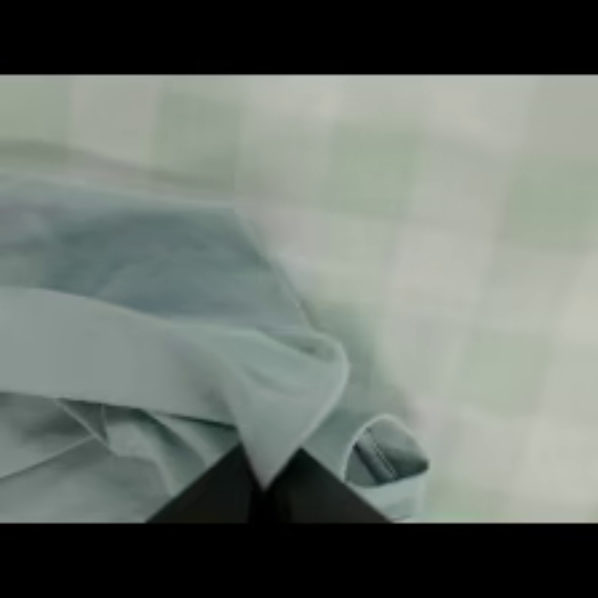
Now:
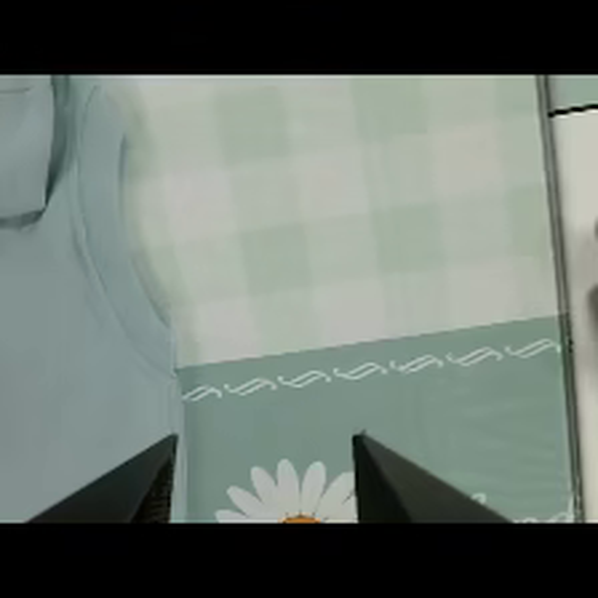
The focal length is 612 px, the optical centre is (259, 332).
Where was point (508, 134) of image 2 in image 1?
out of view
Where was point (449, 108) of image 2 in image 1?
out of view
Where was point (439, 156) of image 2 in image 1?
out of view
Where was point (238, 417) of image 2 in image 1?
out of view
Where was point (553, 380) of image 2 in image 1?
out of view
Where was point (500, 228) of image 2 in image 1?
out of view
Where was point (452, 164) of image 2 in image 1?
out of view
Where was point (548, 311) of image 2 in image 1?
out of view
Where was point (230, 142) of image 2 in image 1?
out of view
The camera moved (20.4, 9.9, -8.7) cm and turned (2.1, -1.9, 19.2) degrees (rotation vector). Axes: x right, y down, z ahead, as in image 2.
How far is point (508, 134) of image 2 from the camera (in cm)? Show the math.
In image 1: out of view, so can't triangulate
Estimated depth ≈ 36.5 cm
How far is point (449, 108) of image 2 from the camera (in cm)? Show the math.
In image 1: out of view, so can't triangulate
Estimated depth ≈ 36.3 cm
